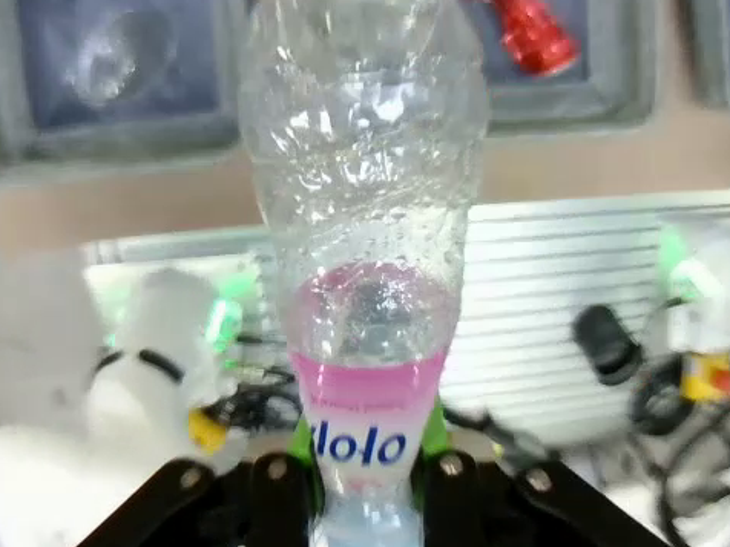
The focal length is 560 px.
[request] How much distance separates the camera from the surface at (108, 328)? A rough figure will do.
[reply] 0.75 m.
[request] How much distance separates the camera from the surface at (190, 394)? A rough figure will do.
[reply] 0.61 m.
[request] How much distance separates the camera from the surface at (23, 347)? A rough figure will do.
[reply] 1.65 m.
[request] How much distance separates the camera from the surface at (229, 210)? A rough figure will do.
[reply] 0.54 m.
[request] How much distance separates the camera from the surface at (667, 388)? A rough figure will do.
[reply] 0.85 m.
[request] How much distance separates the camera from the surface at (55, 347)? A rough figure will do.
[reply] 1.65 m.
